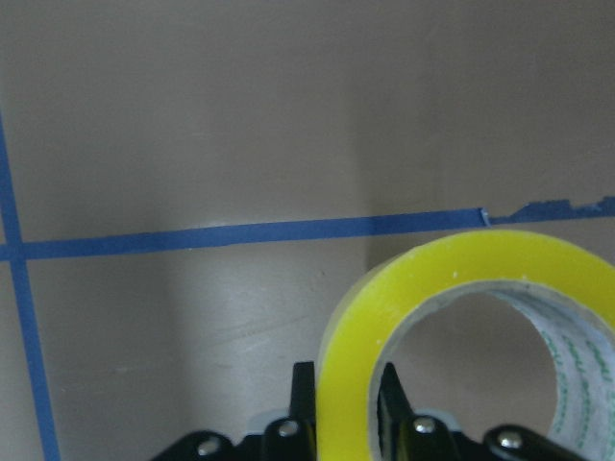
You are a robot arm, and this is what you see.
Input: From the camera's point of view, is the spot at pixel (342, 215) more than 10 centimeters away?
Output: yep
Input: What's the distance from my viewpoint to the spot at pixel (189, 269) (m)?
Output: The camera is separated from the spot at pixel (189, 269) by 0.243 meters.
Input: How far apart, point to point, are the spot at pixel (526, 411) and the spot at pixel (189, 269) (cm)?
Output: The Euclidean distance from the spot at pixel (526, 411) to the spot at pixel (189, 269) measures 19.6 centimeters.
